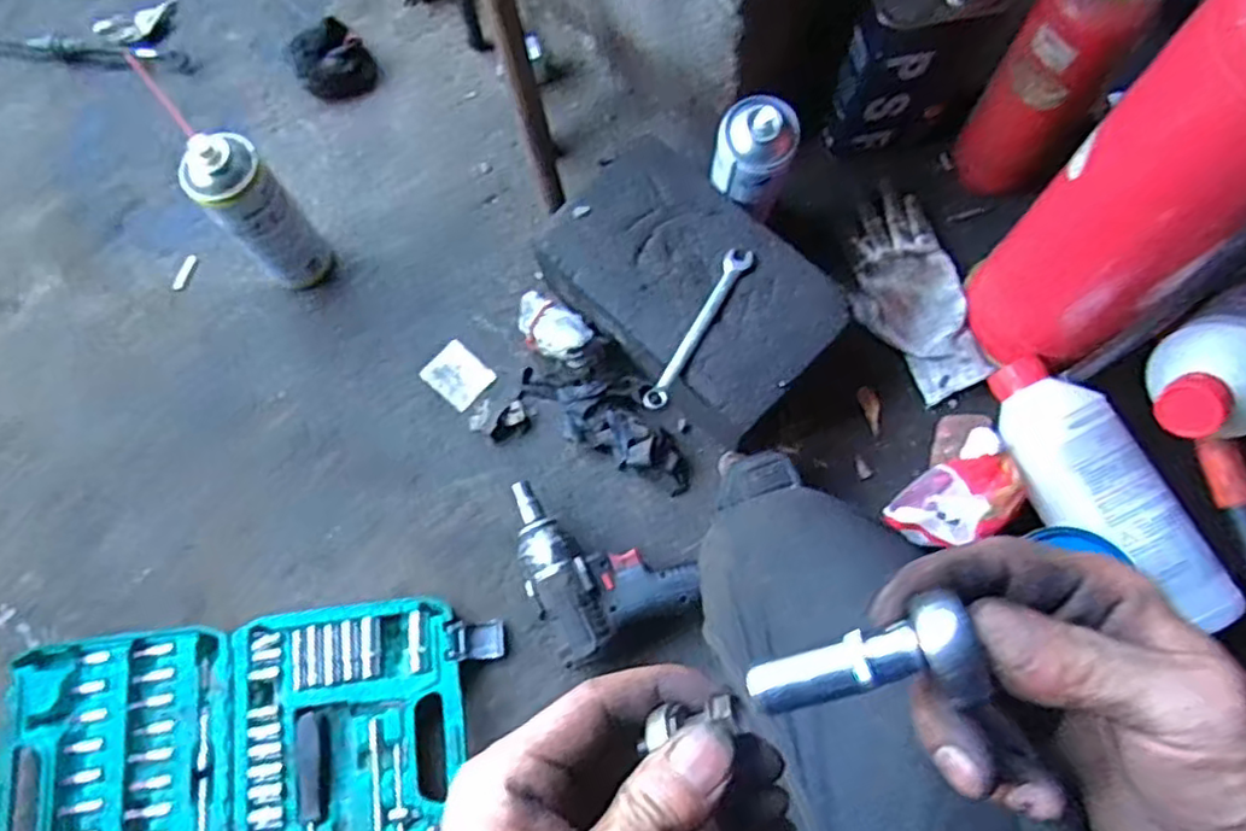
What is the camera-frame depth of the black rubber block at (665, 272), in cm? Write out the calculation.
Edge pixels: (585, 186), (794, 382)
Physical size parallel to the image plane ≈ 26.3 cm
Size in the image = √((794 − 585)² + (382 − 186)²) = 287 px
Focal length ≈ 790 px
Distance from the camera = focal length × physical size ÷ size in the image = 790 × 26.3 ÷ 287 = 72.4 cm
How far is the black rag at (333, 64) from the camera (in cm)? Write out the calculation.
Edge pixels: (311, 25), (352, 99)
Physical size parallel to the image plane ≈ 9.0 cm
Size in the image = √((352 − 311)² + (99 − 25)²) = 85 px
Distance from the camera = focal length × physical size ÷ size in the image = 790 × 9.0 ÷ 85 = 83.6 cm
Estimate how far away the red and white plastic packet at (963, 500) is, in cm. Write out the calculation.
Edge pixels: (882, 519), (1021, 476)
Physical size parallel to the image plane ≈ 12.5 cm
Size in the image = √((1021 − 882)² + (519 − 476)²) = 145 px
Distance from the camera = focal length × physical size ÷ size in the image = 790 × 12.5 ÷ 145 = 68.1 cm
